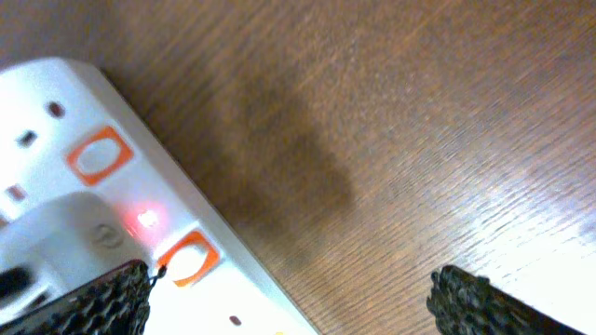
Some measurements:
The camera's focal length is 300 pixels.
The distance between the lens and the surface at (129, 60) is 137 millimetres.
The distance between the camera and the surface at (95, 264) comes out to 91 millimetres.
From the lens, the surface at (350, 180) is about 133 millimetres away.
